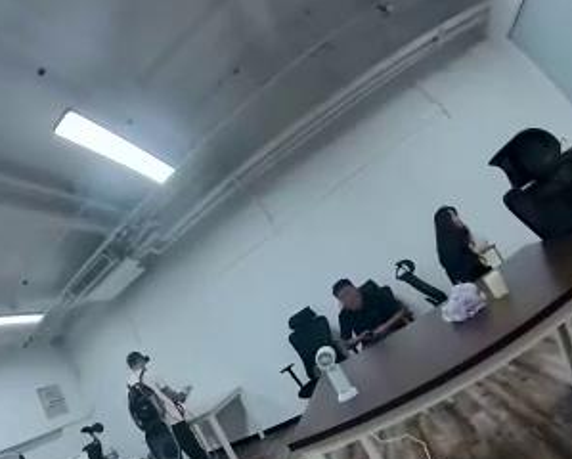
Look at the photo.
Input: What's the camera's distance to the spot at [284, 333]?
Options: 0.35 m | 3.32 m | 1.57 m | 0.74 m
Output: 3.32 m
Input: distance camera the spot at [119, 243]
Options: 1.72 m | 3.46 m
Output: 3.46 m
Input: How far is the spot at [308, 150] from where the picture was taken?
Options: 3.80 m | 6.48 m | 2.23 m | 1.30 m
Output: 3.80 m
Input: is the camera less than 6 m away from the spot at [41, 433]
Options: No | Yes
Output: Yes
Input: What depth does the camera see the spot at [389, 134] at?
Options: 5.84 m | 2.23 m | 3.61 m
Output: 3.61 m
